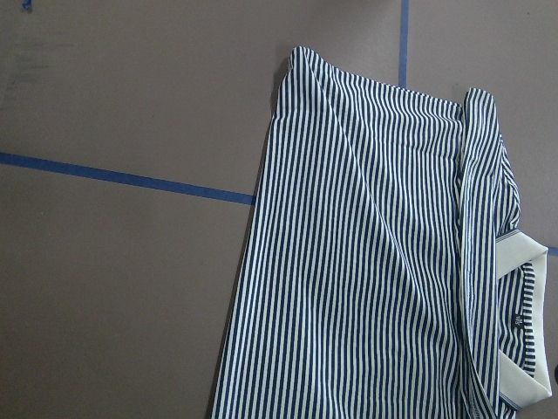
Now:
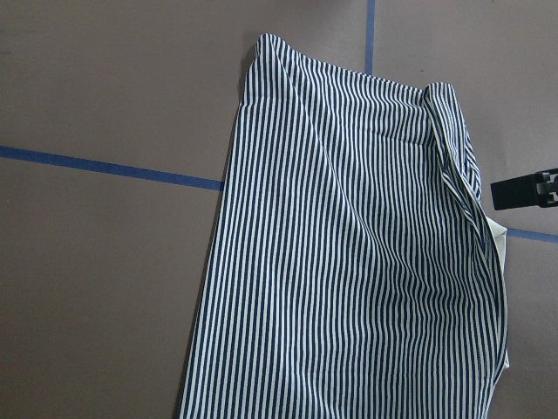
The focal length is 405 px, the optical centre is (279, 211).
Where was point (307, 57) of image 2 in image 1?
[340, 70]
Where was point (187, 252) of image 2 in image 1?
[217, 266]
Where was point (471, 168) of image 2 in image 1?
[508, 185]
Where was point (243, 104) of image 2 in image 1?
[276, 117]
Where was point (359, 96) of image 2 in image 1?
[393, 109]
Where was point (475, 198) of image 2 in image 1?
[513, 216]
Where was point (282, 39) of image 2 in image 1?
[315, 52]
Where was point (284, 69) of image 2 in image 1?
[318, 81]
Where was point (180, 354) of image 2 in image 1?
[209, 370]
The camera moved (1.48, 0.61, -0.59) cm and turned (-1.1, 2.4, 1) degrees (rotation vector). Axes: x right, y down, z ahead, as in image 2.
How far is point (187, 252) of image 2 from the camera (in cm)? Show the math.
In image 1: (217, 266)
Lens distortion: small
Without the rotation = (217, 266) rotated by (1.1, -2.4, -1) degrees = (201, 260)
Disparity in x = 201 - 187 = 14 px
Pixels from centre = 201 - 279 = -78 px
Depth = (focal length · move right - pixels from centre · move ahead) / disparity = (405 · 1.48 - (-78) · (-0.59)) / 14 = (599.4 - 46.02) / 14 = 553.38 / 14 = 39.5 cm
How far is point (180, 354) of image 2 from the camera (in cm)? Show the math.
In image 1: (209, 370)
Lens distortion: small
Without the rotation = (209, 370) rotated by (1.1, -2.4, -1) degrees = (195, 364)
Disparity in x = 195 - 180 = 15 px
Pixels from centre = 195 - 279 = -84 px
Depth = (focal length · move right - pixels from centre · move ahead) / disparity = (405 · 1.48 - (-84) · (-0.59)) / 15 = (599.4 - 49.56) / 15 = 549.84 / 15 = 36.7 cm
